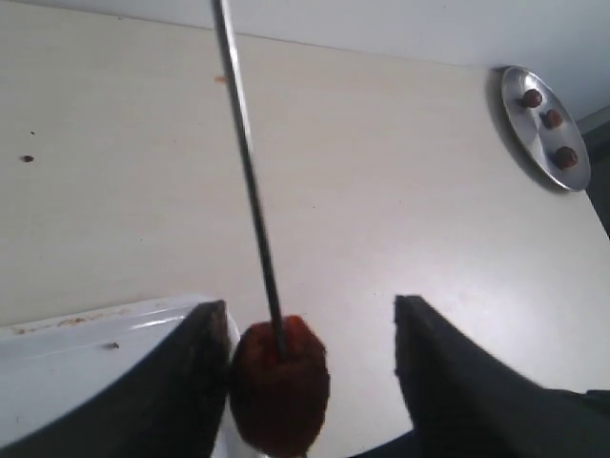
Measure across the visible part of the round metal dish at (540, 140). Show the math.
True span: about 21.0 cm
Opposite edges: (503, 73), (587, 184)
Span in pixels = sqrt((587 - 503)^2 + (184 - 73)^2) = 139 px
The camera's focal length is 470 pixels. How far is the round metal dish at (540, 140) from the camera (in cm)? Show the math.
Distance from the camera = focal length * true span / span in pixels = 470 * 21.0 / 139 = 71.0 cm
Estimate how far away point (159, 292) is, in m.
0.285
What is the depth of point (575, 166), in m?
0.716
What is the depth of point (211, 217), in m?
0.327
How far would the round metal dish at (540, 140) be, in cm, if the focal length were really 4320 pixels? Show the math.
Distance from the camera = focal length * true span / span in pixels = 4320 * 21.0 / 139 = 652.7 cm
